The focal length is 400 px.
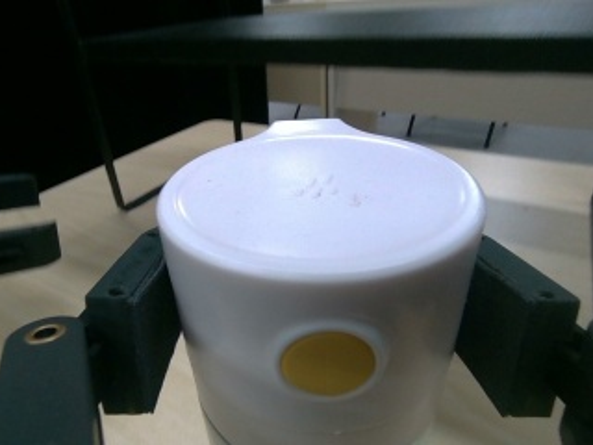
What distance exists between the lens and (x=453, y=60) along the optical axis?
0.146m

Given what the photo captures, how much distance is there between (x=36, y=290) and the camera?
9.19 inches

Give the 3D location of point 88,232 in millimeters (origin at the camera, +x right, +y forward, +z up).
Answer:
(-154, 289, -7)

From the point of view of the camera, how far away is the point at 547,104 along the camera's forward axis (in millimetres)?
1170

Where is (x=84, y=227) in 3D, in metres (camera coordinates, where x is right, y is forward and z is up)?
(-0.161, 0.296, -0.003)

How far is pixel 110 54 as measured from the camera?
0.786 feet

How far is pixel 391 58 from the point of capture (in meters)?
0.156

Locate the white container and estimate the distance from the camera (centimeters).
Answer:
(325, 279), 5.0 centimeters

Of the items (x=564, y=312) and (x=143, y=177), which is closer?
(x=564, y=312)

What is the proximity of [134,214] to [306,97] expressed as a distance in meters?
1.327

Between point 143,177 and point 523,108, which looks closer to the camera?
point 143,177

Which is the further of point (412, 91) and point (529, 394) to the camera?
point (412, 91)

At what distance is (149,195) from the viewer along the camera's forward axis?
1.092 feet

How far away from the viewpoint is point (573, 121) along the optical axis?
1.159 meters

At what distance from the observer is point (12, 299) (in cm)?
22.8

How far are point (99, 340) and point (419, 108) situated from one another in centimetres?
141.2
